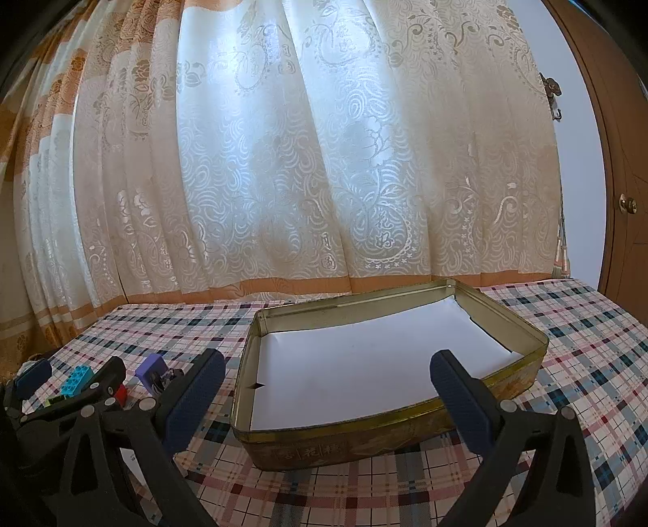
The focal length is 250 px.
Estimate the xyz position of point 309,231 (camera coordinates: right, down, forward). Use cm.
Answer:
(-2.9, -8.1, 40.9)

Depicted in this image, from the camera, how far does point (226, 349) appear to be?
12.59 inches

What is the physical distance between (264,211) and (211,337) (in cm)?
23.7

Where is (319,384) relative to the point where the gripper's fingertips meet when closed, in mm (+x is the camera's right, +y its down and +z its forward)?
(-9, 68, 106)

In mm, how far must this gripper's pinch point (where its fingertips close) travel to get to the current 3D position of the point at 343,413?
105

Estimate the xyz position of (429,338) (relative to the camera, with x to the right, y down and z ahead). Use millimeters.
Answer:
(127, 72, 284)

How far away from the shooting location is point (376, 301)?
33.7 centimetres

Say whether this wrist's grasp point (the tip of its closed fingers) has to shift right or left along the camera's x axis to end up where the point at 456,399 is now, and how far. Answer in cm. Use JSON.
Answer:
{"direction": "right", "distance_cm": 4.7}

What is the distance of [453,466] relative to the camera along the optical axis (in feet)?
0.419

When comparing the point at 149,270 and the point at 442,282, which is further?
the point at 149,270

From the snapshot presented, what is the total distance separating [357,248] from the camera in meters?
0.422

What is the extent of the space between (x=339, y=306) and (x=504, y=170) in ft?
1.186

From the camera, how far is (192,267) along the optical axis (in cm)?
45.7

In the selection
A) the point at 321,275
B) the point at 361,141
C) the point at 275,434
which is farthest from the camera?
the point at 321,275

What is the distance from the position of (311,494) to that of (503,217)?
47.0 centimetres

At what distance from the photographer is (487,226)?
14.42 inches

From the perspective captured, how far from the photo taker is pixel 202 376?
79mm

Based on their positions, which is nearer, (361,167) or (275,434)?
(275,434)

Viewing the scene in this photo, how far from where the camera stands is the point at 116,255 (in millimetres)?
467

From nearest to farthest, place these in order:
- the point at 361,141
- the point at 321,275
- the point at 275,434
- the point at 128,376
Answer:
1. the point at 275,434
2. the point at 128,376
3. the point at 361,141
4. the point at 321,275

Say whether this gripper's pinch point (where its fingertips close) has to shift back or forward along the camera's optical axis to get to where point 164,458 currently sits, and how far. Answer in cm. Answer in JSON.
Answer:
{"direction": "back", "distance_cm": 8.9}

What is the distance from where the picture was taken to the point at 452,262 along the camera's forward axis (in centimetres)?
40.5

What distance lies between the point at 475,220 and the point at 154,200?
2.074ft

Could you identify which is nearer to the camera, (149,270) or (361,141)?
(361,141)

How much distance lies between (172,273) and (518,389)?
61.8 centimetres

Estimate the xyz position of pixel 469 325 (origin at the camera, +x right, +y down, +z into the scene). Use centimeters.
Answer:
(19.2, 6.2, 29.2)

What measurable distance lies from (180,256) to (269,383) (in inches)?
14.09
